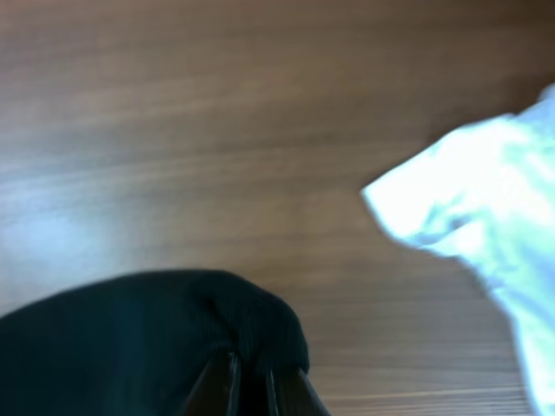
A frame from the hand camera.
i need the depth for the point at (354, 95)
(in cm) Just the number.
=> 42.7
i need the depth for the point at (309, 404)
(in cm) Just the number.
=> 6.0
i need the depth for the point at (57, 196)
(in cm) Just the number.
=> 43.3
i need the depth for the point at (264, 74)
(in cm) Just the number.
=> 43.3
